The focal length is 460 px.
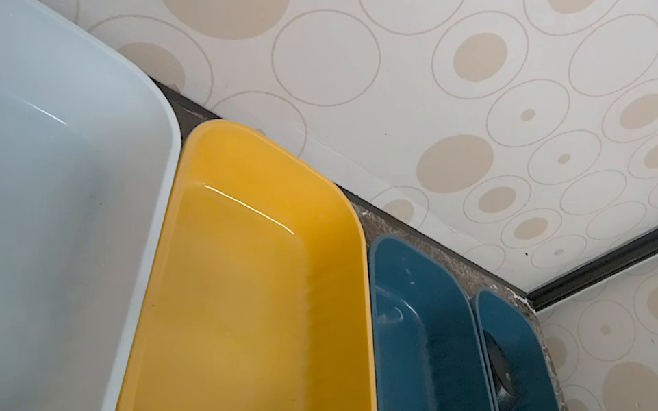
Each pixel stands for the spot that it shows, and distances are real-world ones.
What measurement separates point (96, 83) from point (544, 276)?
0.784 m

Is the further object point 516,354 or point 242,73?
point 516,354

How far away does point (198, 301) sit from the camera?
1.139 feet

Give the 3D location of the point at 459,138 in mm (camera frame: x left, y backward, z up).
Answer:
(-163, -546, 79)

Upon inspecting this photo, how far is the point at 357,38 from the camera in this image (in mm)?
440

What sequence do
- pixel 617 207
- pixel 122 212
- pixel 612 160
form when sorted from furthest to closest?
pixel 617 207, pixel 612 160, pixel 122 212

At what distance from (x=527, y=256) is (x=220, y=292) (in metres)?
0.599

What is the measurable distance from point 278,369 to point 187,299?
82mm

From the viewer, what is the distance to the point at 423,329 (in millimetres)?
511

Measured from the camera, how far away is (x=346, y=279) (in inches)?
15.48

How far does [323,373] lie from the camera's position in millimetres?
363

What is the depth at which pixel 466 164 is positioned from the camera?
58.1 centimetres

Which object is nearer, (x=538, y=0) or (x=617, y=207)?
(x=538, y=0)

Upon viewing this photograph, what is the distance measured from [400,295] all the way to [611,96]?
0.341 meters

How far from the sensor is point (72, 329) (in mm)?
280

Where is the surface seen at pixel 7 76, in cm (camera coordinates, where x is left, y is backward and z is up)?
(18.4, -31.9, 7.3)

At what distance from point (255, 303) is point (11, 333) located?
0.147 meters

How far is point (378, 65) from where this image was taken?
0.464m

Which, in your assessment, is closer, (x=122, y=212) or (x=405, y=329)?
(x=122, y=212)

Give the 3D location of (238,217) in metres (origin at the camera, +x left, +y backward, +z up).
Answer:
(0.070, -0.407, -0.009)

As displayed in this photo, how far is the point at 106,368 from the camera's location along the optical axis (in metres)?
0.232

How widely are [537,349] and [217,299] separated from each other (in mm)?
436

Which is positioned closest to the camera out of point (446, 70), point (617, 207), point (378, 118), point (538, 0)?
point (538, 0)
